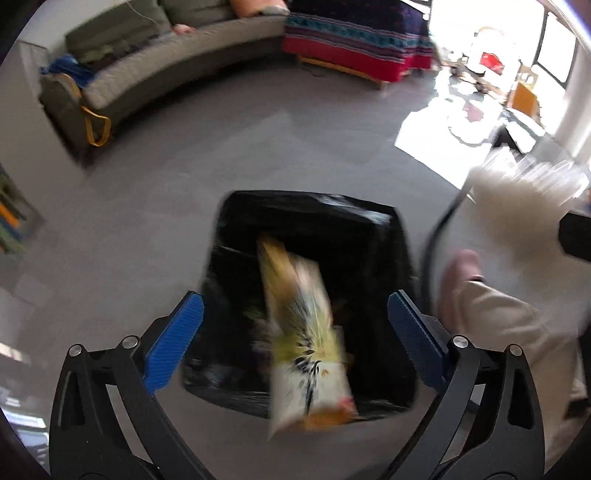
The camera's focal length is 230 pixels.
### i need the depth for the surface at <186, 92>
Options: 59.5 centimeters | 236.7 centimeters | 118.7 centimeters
118.7 centimeters

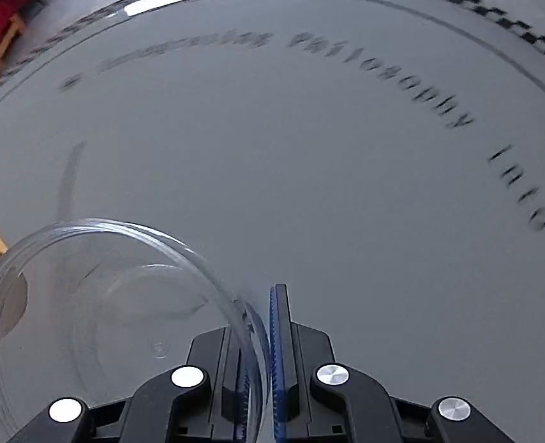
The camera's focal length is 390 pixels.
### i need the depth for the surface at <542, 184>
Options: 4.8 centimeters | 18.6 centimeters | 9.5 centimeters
18.6 centimeters

